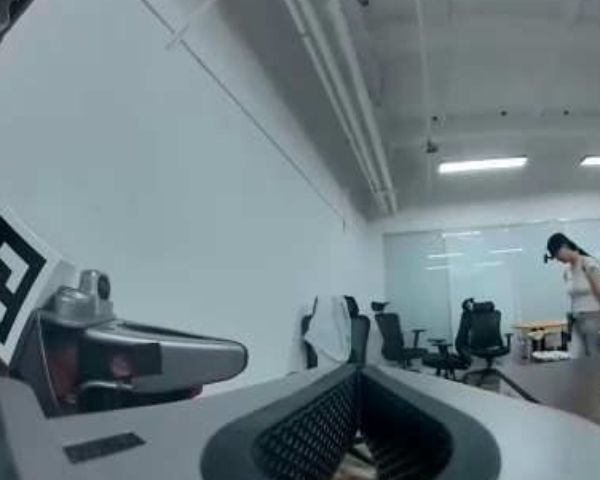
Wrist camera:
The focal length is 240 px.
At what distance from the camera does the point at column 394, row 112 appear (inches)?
122.8 in.

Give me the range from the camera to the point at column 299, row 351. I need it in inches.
70.7 in.

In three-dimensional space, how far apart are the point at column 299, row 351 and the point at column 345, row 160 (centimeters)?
260.7 cm.

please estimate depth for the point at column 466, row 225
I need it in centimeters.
342.2 cm.

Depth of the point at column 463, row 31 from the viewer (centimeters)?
171.2 cm.

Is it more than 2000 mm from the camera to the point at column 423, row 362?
Yes.

